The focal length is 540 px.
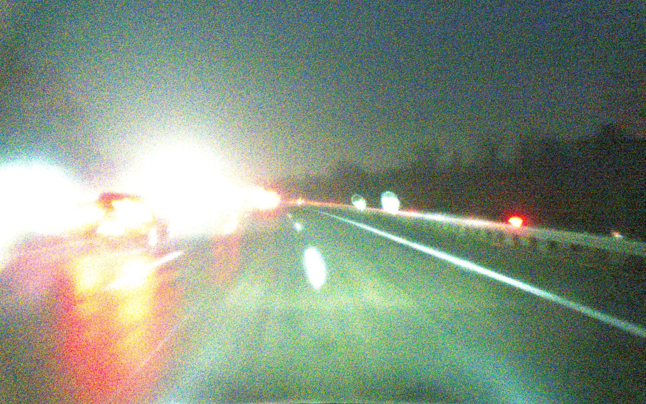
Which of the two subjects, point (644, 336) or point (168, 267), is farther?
point (168, 267)

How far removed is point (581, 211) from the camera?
32.7 m

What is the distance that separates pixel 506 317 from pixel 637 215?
2561 centimetres

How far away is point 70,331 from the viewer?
20.9 ft

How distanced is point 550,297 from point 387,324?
3.60 meters

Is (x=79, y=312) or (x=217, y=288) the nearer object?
(x=79, y=312)

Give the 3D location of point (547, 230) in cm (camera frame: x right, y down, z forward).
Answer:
(686, 96, 1700)

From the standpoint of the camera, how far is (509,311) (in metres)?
7.78

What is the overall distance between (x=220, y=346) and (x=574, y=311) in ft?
16.8

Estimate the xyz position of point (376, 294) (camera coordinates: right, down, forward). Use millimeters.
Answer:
(795, 1501, 8983)

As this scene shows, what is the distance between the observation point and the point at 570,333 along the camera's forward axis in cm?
639

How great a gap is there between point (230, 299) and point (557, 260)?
9325 mm

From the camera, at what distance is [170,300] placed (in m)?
8.37

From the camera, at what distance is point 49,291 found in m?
9.04

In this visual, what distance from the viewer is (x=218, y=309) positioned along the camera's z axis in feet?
25.3

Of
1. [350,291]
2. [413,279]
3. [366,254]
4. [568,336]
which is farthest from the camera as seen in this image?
[366,254]

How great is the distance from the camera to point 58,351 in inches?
219

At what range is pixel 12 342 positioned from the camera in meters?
5.84

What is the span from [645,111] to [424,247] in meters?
30.7

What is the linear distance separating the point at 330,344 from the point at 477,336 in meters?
1.71

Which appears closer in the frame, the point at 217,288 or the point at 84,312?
the point at 84,312

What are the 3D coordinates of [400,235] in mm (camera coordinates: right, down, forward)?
(2930, 1424, 22034)

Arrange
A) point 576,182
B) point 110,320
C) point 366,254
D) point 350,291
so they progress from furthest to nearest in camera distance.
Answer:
point 576,182 → point 366,254 → point 350,291 → point 110,320
